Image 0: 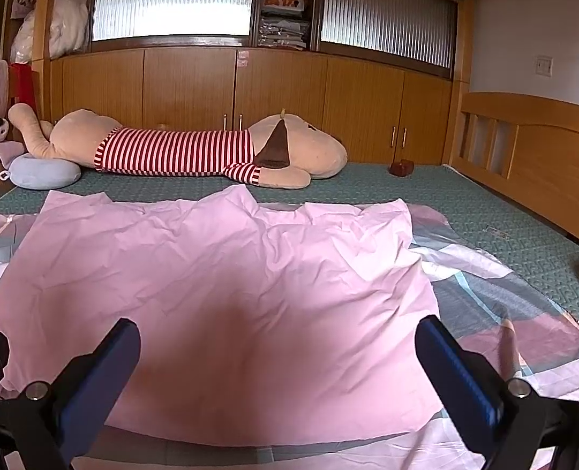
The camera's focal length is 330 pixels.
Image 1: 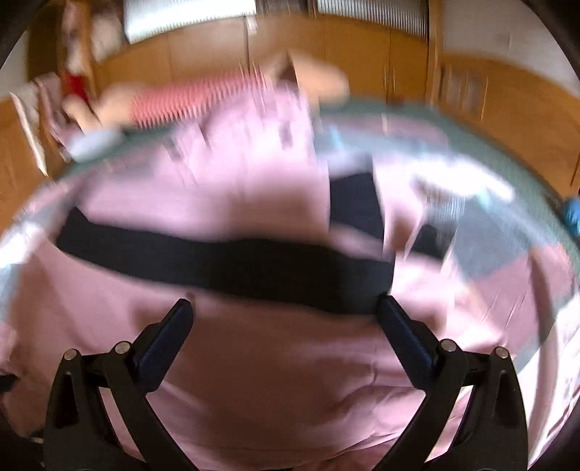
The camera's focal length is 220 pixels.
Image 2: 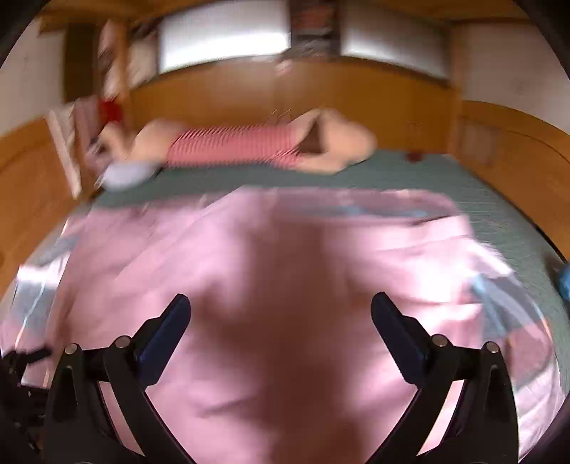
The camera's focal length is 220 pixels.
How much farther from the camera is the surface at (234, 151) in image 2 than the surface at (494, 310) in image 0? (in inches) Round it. 12
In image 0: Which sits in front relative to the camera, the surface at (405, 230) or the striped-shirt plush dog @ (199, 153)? surface at (405, 230)
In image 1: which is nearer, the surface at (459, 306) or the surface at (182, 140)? surface at (459, 306)
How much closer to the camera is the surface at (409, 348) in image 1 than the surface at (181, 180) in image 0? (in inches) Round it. 38
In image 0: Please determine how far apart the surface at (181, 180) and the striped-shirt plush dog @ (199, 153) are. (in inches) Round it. 4
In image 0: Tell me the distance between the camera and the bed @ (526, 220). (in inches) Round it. 37
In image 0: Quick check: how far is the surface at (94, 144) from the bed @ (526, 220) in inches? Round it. 59
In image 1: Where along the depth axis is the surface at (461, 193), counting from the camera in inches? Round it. 12
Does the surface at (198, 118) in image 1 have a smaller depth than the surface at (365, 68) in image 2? yep
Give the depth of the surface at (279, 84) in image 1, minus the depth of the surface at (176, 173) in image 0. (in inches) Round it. -15
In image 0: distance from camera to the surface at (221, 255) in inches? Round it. 13
